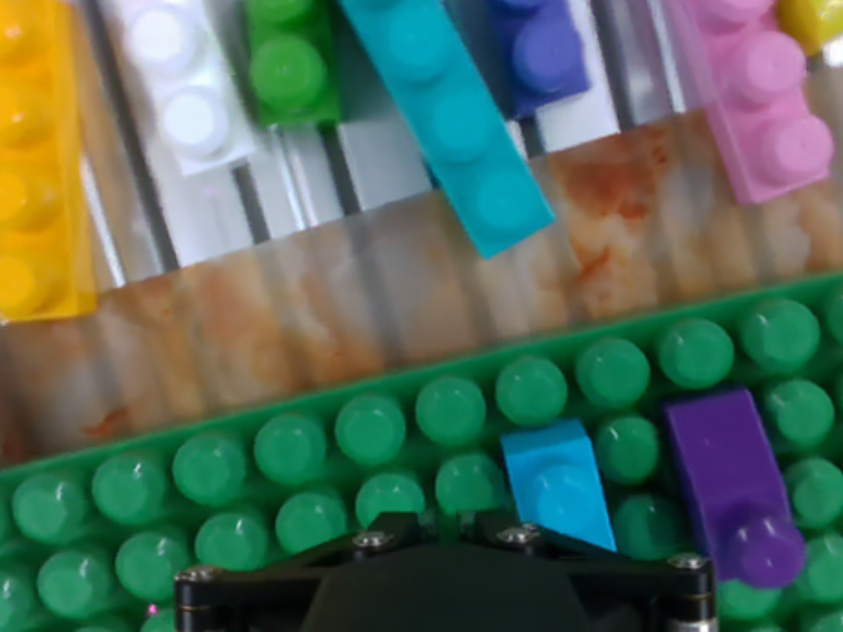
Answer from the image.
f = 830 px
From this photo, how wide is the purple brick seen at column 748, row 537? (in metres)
0.034

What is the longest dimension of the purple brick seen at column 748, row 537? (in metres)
0.068

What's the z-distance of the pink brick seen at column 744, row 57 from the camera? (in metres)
0.306

